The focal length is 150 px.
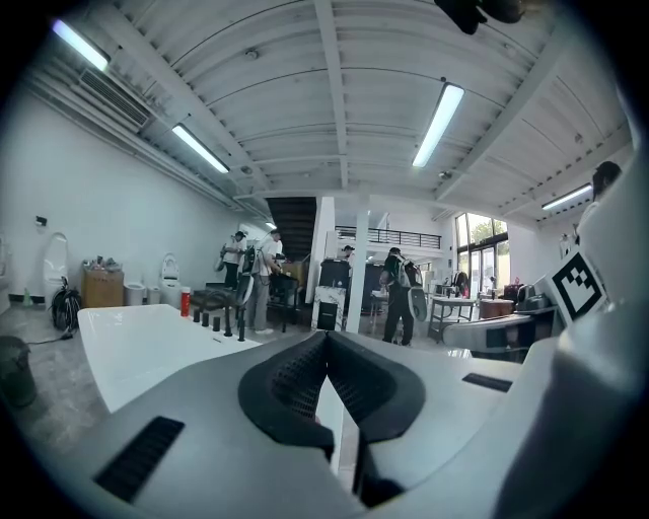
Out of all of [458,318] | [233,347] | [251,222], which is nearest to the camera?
[233,347]

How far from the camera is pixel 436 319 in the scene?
123.59 inches

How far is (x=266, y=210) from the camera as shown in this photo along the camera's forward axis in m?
5.630

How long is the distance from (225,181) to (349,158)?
11.802 feet

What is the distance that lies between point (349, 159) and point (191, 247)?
15.245 feet

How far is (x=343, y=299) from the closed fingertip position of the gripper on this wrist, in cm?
269.9

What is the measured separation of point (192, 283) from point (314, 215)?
424.4 cm

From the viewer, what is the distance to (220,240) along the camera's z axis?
4.657 m

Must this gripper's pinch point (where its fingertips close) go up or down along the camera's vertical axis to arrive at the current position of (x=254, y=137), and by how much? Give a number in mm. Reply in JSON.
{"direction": "up", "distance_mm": 2283}

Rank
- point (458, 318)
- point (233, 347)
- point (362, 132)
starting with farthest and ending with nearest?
point (458, 318) → point (362, 132) → point (233, 347)

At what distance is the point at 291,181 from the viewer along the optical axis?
386.7 centimetres

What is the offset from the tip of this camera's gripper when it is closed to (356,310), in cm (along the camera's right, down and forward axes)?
(61.1, 113.7, 299.2)

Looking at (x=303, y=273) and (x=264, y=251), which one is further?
(x=303, y=273)

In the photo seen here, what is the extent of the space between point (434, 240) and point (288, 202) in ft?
24.151

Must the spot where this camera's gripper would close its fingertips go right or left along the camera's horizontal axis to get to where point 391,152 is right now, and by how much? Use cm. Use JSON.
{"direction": "right", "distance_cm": 122.3}

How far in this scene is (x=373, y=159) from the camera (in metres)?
2.663

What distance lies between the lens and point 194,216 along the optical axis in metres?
3.478

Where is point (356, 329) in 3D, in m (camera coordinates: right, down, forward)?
(0.620, 1.601, 3.026)

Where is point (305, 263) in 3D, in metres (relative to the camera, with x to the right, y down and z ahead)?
(-0.534, 0.214, 3.801)

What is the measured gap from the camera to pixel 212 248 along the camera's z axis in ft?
14.170

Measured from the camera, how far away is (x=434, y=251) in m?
7.026

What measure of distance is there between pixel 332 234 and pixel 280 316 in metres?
3.127

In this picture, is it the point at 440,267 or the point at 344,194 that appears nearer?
the point at 344,194

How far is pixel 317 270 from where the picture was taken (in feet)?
13.280

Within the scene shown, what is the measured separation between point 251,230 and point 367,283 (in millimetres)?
5486

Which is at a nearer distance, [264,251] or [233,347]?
[233,347]

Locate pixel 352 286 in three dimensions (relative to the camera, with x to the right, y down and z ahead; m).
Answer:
(0.539, 0.681, 3.208)
